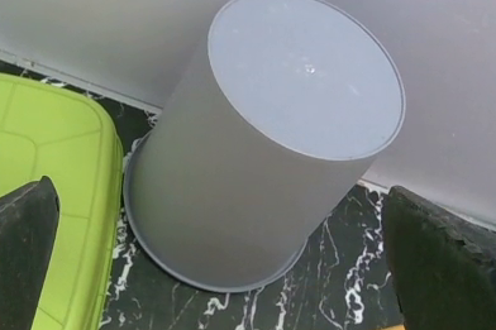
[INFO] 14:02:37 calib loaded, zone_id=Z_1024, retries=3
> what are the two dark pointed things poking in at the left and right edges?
They look like the gripper's fingers.
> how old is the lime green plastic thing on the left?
Can't tell its age from a photo.
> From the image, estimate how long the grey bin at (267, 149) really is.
Approx. 341 millimetres.
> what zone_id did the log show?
Z_1024
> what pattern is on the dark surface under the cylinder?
white marble-like veins
